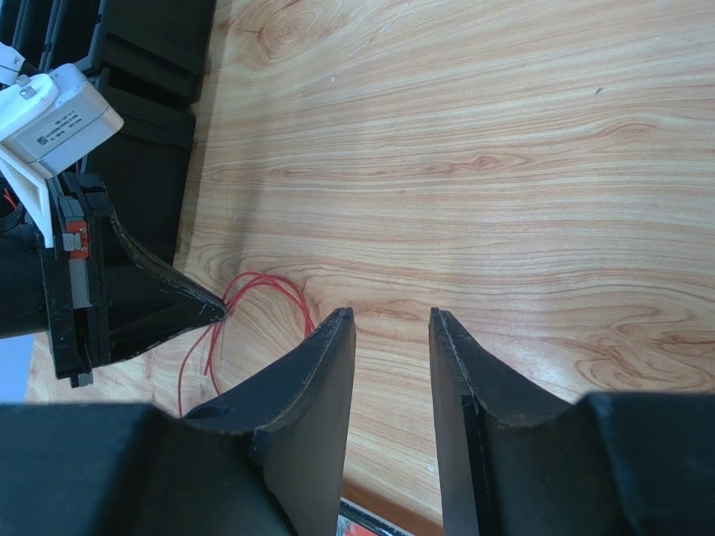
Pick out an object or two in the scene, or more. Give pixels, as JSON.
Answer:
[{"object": "red cable", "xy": [257, 281]}]

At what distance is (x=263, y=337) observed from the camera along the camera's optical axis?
1.050ft

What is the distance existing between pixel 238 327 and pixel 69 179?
5.39 inches

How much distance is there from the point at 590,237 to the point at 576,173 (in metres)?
0.028

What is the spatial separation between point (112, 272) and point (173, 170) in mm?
157

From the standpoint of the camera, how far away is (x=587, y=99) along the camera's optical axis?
19.0cm

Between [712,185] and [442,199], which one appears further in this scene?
[442,199]

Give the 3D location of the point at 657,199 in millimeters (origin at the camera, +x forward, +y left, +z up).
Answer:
(169, -111, 26)

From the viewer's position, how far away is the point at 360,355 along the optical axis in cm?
26.1

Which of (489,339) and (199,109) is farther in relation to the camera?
(199,109)

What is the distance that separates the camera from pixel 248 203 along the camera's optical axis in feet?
1.142

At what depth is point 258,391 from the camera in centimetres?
8.3

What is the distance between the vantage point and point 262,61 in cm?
35.5

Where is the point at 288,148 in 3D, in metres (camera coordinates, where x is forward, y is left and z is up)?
(0.323, 0.045, 0.080)

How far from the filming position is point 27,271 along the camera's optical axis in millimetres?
243

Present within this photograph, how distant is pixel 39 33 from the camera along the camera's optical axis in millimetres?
469

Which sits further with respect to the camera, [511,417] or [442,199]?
[442,199]

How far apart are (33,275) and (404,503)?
0.696 feet
